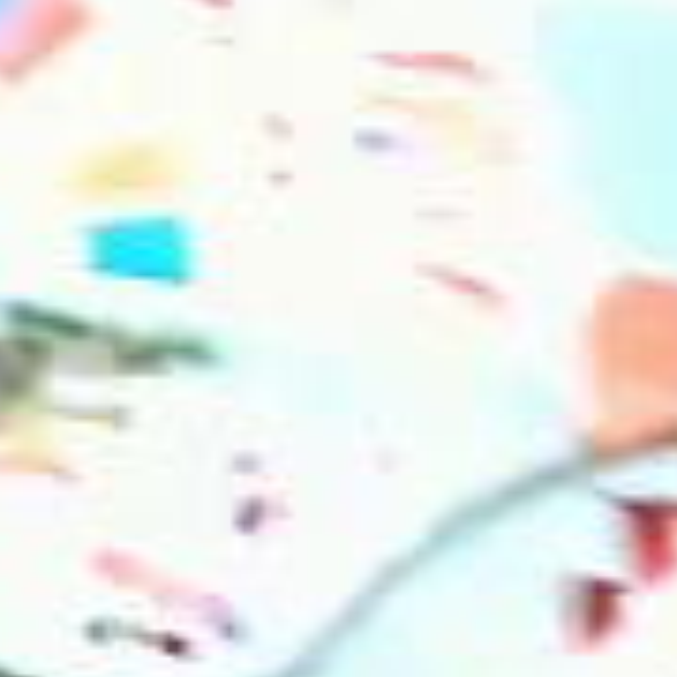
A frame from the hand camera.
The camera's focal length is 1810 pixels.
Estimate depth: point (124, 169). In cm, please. 37.9
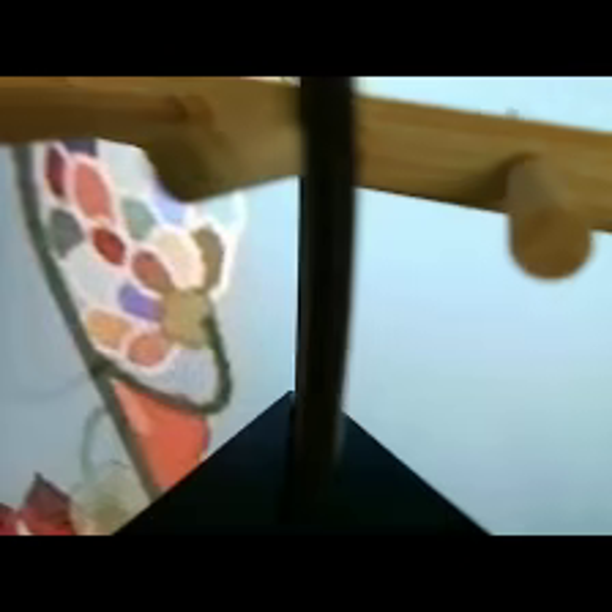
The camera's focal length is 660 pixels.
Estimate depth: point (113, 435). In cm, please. 24.9
